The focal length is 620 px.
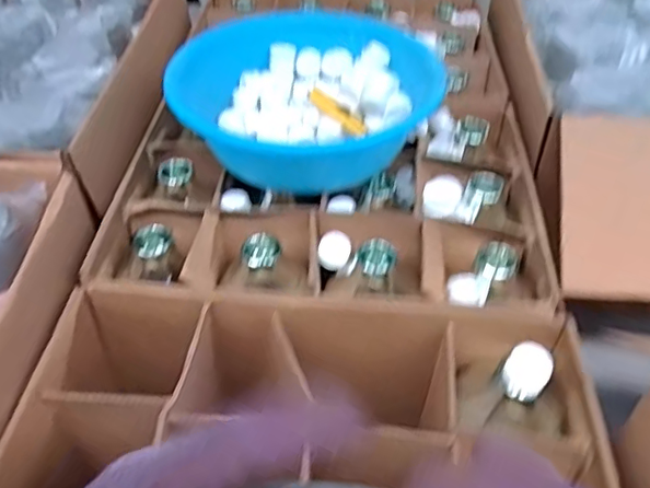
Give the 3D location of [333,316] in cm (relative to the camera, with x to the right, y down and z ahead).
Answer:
(0.9, 7.9, 67.6)

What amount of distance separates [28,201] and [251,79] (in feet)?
1.29

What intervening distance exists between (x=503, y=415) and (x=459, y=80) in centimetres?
60.2

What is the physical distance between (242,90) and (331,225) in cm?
28.3

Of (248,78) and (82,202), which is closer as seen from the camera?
(82,202)

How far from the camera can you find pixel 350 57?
984 mm

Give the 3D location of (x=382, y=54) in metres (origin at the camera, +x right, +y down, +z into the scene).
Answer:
(0.088, -0.290, 0.949)

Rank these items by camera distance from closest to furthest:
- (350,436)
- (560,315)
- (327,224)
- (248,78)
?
(350,436)
(560,315)
(327,224)
(248,78)

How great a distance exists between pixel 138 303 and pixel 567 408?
0.53 m

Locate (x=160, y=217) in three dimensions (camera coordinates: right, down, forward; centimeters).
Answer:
(-23.0, -3.7, 87.2)

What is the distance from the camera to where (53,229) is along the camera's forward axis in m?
0.74

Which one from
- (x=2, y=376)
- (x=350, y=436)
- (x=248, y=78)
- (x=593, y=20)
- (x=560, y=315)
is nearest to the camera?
(x=350, y=436)

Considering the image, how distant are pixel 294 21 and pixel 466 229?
0.43 meters

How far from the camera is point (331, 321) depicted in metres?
0.68

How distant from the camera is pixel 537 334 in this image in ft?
2.42

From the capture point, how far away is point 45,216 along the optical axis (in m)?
0.74

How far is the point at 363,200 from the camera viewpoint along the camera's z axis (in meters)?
0.90

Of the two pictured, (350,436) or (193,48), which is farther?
(193,48)

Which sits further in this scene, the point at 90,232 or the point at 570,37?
the point at 570,37

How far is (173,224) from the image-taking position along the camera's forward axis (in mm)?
859

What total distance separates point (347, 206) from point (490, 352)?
0.27m

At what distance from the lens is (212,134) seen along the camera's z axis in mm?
835

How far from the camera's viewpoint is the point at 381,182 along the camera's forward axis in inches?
35.27
